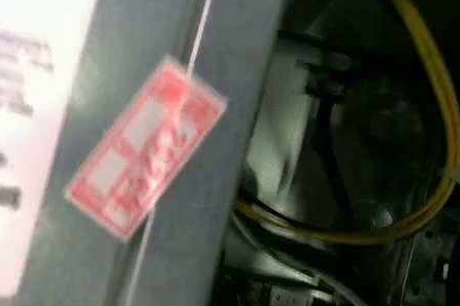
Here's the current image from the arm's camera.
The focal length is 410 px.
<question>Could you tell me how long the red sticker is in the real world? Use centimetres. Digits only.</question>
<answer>1.5</answer>
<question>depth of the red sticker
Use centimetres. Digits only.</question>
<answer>3.6</answer>
